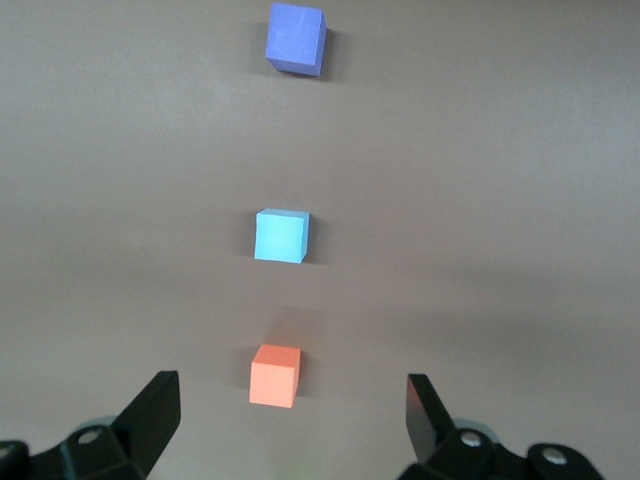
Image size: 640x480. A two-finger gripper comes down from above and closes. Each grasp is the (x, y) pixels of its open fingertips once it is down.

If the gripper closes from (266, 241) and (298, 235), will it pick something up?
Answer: No

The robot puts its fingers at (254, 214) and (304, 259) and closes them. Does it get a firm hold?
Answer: Yes

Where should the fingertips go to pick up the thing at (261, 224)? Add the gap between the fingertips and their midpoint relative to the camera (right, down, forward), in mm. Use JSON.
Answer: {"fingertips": [[253, 231], [312, 238]], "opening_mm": 81, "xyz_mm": [-53, -9, 521]}

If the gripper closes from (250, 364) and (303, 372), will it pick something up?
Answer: Yes

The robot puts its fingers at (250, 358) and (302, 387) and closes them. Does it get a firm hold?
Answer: Yes

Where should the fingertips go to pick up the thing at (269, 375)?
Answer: [[248, 370], [303, 377]]

